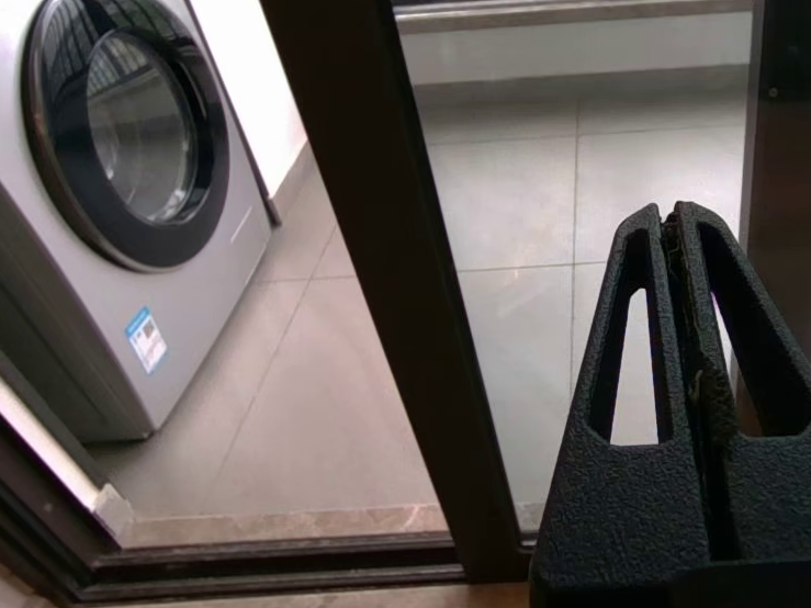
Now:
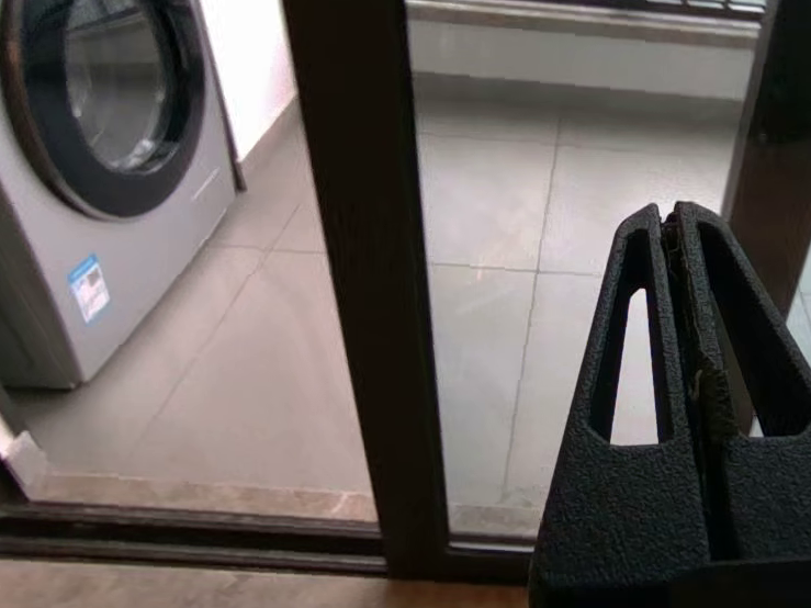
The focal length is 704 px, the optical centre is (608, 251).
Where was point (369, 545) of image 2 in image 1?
[444, 554]
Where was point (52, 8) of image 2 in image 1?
[70, 76]
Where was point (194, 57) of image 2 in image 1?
[212, 103]
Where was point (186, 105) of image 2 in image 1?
[210, 152]
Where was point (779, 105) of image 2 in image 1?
[792, 60]
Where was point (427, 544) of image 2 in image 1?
[499, 547]
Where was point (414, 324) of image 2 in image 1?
[457, 333]
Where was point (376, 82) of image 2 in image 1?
[384, 99]
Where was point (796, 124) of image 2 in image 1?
out of view
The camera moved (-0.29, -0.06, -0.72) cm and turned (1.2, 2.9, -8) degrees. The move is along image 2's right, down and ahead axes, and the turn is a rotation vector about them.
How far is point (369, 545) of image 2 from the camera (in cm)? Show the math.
Same point in image 1: (444, 554)
Lens distortion: small
With the camera's turn undone = (444, 554) rotated by (-1.2, -2.9, 8) degrees = (362, 547)
Disparity in x = 362 - 369 = -7 px, too small to triangulate
Depth by eye ~ 84.0 cm
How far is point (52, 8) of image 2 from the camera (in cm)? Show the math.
Same point in image 1: (70, 76)
Lens distortion: small
With the camera's turn undone = (70, 76) rotated by (-1.2, -2.9, 8) degrees = (45, 7)
Disparity in x = 45 - 52 = -7 px, too small to triangulate
Depth by eye ~ 90.8 cm
